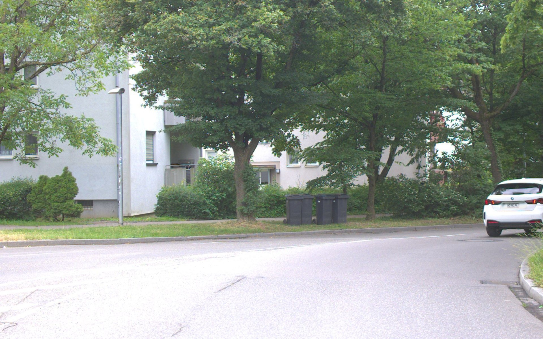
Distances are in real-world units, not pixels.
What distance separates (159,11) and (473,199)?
48.9 feet

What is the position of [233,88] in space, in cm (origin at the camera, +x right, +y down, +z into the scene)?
(-95, -203, 2536)

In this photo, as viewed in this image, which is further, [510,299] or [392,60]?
[392,60]

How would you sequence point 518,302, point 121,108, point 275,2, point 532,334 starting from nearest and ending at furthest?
point 532,334, point 518,302, point 275,2, point 121,108

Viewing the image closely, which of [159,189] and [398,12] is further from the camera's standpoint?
[159,189]

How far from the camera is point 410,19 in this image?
2574 cm

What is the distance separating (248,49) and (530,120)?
1569 centimetres

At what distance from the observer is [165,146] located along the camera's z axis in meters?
40.8

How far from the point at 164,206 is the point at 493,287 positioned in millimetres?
26293

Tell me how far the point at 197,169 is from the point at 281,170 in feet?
53.7

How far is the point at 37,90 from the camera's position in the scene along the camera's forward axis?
3160 centimetres

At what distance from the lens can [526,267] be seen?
15.2 m

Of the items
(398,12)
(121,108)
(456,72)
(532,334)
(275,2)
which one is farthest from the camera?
(121,108)

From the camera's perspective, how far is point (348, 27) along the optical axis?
28581 mm

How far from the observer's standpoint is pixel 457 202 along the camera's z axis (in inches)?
1308

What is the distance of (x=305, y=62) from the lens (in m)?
27.6

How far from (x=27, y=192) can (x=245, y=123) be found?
10471 millimetres

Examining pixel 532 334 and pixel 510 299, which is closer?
pixel 532 334

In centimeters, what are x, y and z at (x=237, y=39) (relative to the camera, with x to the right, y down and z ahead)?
(-75, -291, 2250)

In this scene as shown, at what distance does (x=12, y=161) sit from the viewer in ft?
127

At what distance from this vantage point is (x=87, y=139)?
32.9 metres

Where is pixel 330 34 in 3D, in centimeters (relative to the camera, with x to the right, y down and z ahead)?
(185, -401, 2963)

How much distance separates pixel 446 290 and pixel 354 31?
1906cm
